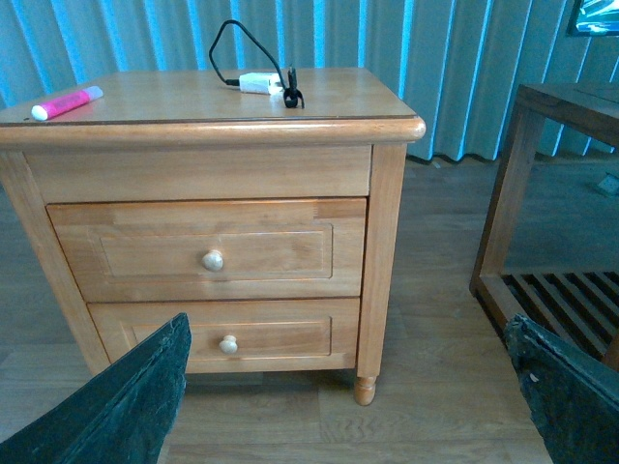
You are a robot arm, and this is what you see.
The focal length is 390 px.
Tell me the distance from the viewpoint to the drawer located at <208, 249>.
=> Roughly 473 millimetres
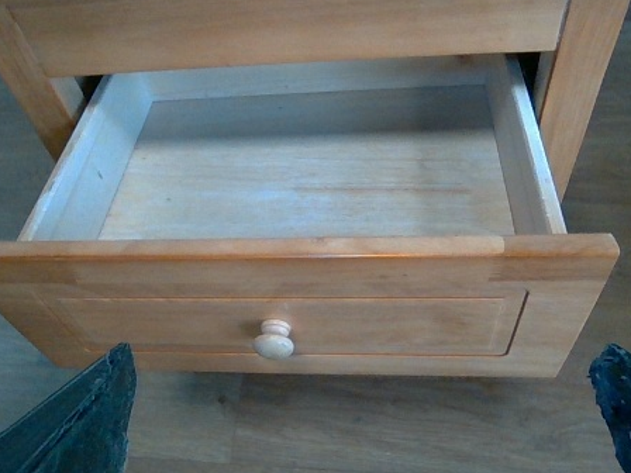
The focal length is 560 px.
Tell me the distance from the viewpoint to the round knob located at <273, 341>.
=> Roughly 335 millimetres
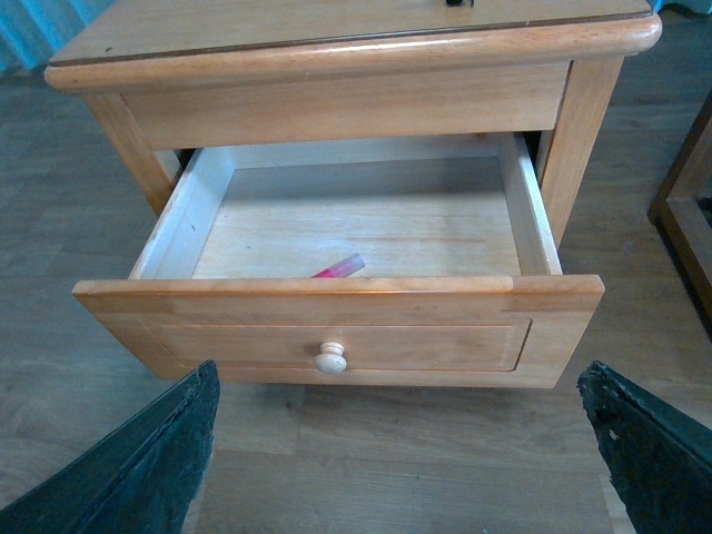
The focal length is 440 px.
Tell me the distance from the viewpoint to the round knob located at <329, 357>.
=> Roughly 336 millimetres
